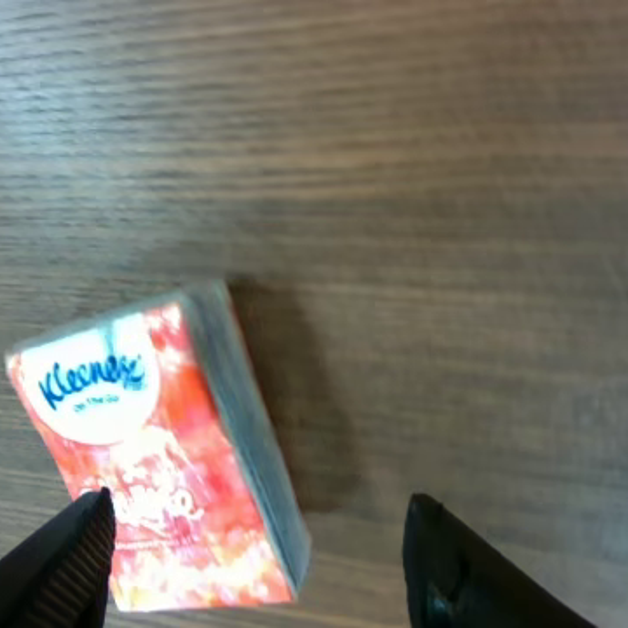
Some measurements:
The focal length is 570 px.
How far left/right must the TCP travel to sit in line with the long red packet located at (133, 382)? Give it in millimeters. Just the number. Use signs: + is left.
27
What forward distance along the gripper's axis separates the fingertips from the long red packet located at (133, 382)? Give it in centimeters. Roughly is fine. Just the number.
3
